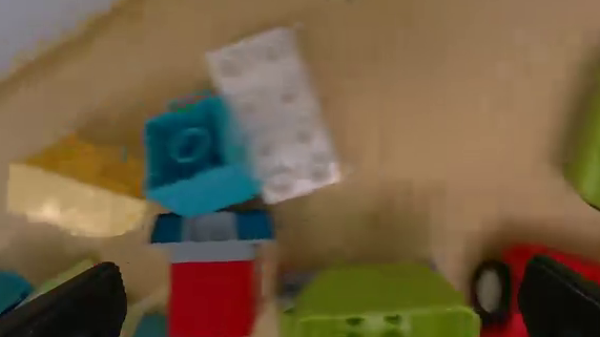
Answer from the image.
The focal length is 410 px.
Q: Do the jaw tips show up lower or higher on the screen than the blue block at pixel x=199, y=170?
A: lower
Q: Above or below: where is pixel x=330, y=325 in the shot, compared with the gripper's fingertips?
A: below
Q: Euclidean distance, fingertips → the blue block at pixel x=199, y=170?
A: 2.8 in
